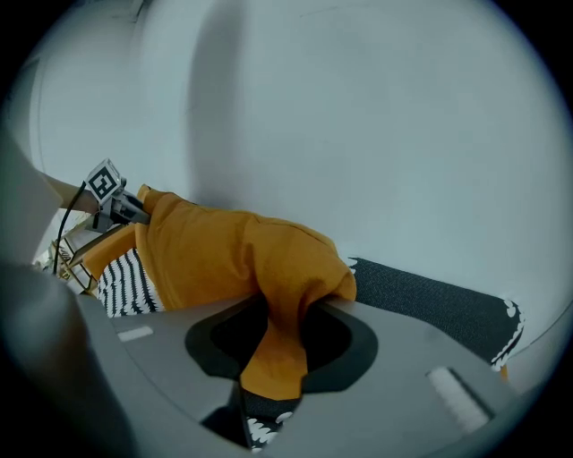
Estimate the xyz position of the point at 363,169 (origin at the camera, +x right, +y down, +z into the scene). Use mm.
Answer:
(96, -71, 146)

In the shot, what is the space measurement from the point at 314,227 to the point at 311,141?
0.13 meters

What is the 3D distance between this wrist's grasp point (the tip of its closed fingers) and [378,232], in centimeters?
15.8

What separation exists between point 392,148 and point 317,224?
0.15m

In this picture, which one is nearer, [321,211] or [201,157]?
[321,211]

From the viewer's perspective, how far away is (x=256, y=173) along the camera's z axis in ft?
0.78

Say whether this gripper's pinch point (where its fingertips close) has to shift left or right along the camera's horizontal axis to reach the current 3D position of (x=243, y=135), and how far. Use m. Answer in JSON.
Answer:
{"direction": "left", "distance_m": 0.068}

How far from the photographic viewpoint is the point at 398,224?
14.8 centimetres

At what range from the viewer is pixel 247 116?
0.19m

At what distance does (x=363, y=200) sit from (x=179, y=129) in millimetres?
542

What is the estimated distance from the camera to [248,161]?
234mm

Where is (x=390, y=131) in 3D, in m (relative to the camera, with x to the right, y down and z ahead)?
(0.118, -0.107, 0.108)

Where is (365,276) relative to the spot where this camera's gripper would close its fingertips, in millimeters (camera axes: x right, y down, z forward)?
(123, 18, 65)

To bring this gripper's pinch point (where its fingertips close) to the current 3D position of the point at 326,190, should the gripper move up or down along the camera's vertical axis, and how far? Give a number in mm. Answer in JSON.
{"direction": "up", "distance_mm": 106}

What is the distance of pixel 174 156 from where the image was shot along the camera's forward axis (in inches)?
15.61

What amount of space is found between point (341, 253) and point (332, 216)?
0.07m

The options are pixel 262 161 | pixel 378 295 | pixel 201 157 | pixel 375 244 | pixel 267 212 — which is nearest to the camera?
pixel 378 295

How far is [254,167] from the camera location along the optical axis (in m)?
0.23

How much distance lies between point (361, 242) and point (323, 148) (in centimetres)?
14.7

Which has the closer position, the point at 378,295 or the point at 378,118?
the point at 378,118

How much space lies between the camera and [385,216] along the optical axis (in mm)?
155

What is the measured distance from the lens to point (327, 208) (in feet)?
0.65

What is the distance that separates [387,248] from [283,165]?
0.20 metres

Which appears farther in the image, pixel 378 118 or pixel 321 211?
pixel 321 211

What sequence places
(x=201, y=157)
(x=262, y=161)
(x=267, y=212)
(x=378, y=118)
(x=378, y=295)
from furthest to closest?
(x=201, y=157), (x=267, y=212), (x=262, y=161), (x=378, y=295), (x=378, y=118)

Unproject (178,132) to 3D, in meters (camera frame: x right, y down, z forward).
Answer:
(-0.346, -0.309, 0.319)

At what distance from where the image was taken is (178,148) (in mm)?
358
